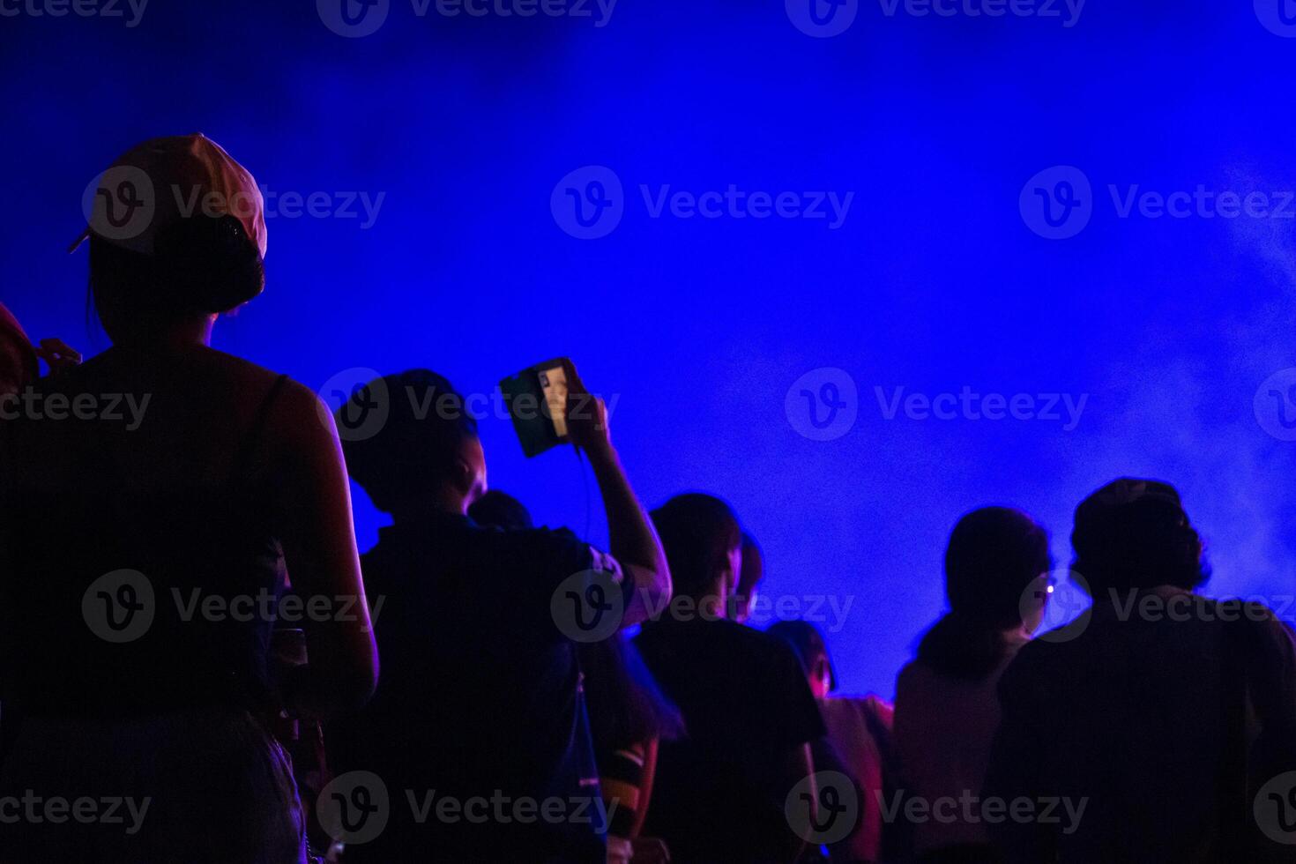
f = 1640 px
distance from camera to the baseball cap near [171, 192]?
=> 1.894 meters
